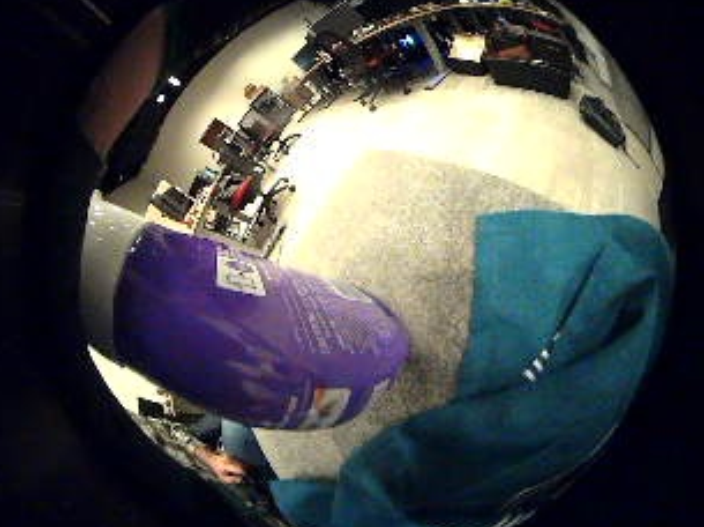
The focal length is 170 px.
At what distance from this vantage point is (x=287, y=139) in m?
2.945

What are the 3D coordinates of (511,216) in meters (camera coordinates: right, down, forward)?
(0.105, -0.030, 0.085)

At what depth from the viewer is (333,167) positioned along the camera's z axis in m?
1.470

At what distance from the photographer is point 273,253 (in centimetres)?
165.0

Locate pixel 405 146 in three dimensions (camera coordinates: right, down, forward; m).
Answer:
(0.356, -0.786, 0.992)

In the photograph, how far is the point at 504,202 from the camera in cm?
9.4

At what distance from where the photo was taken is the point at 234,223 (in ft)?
8.857

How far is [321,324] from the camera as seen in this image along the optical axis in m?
0.072

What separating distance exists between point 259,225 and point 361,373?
7.875 ft

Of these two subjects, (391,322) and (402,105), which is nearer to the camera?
(391,322)

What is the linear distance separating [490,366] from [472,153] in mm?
1018

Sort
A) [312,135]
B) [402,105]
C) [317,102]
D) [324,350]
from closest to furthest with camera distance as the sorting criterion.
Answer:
[324,350]
[402,105]
[312,135]
[317,102]

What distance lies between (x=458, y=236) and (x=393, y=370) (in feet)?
0.327

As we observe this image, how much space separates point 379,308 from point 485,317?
0.068 metres

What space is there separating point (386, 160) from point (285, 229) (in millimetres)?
1627

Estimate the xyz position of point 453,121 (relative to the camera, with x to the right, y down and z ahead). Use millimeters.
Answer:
(645, -899, 779)

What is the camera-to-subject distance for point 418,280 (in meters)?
0.124

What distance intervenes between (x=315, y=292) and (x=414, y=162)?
0.538 ft

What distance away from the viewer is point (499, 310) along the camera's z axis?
3.13 inches

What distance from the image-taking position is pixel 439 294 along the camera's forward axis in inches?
4.38

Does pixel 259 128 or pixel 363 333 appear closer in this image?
pixel 363 333

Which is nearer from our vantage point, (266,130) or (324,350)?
(324,350)

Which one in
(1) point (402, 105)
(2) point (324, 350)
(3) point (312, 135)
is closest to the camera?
(2) point (324, 350)
